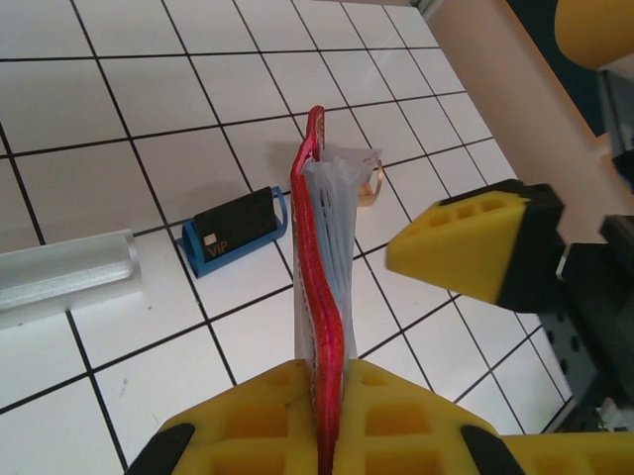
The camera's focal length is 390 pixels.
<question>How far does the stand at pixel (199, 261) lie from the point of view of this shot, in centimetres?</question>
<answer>In camera coordinates, the stand at pixel (199, 261) has a depth of 35.0 cm.</answer>
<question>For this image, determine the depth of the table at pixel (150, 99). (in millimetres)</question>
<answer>The z-distance from the camera to the table at pixel (150, 99) is 419 mm.</answer>
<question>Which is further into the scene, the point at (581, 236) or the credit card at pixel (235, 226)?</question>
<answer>Of the two, the point at (581, 236) and the credit card at pixel (235, 226), the farther is the point at (581, 236).</answer>
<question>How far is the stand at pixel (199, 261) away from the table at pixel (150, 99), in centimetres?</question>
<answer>The distance from the stand at pixel (199, 261) to the table at pixel (150, 99) is 19.8 cm.</answer>
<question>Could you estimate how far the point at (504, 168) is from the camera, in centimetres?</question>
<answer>From the lens, the point at (504, 168) is about 68.2 cm away.</answer>
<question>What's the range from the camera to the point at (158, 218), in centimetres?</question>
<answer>In camera coordinates, the point at (158, 218) has a depth of 37.6 cm.</answer>
